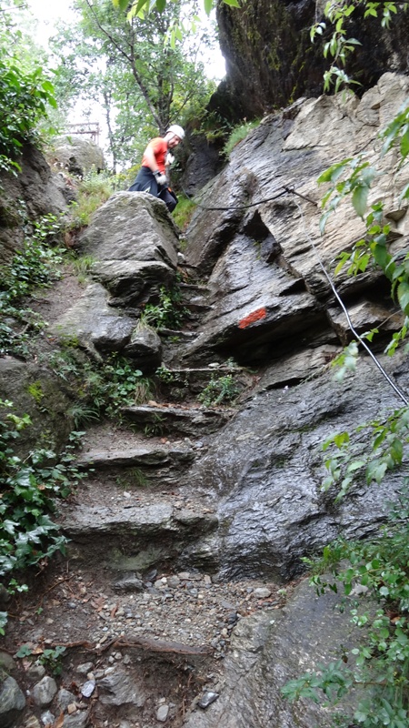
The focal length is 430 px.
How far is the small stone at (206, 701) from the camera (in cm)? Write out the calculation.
Opposite edges: (214, 691), (200, 708)
Real size ≈ 13.3 cm
Size in the image = √((214 - 200)² + (708 - 691)²) = 22 px
Depth = focal length · real size / size in the image = 430 · 13.3 / 22 = 260.0 cm
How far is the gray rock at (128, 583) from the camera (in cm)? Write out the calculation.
Opposite edges: (113, 585), (144, 584)
Real size ≈ 24.3 cm
Size in the image = √((144 - 113)² + (585 - 584)²) = 31 px
Depth = focal length · real size / size in the image = 430 · 24.3 / 31 = 337.1 cm
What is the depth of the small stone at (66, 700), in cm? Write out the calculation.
Opposite edges: (64, 688), (64, 712)
Real size ≈ 14.3 cm
Size in the image = 712 - 688 = 24 px
Depth = focal length · real size / size in the image = 430 · 14.3 / 24 = 256.2 cm
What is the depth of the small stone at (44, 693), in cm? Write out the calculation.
Opposite edges: (54, 679), (34, 704)
Real size ≈ 18.5 cm
Size in the image = √((54 - 34)² + (704 - 679)²) = 32 px
Depth = focal length · real size / size in the image = 430 · 18.5 / 32 = 248.6 cm
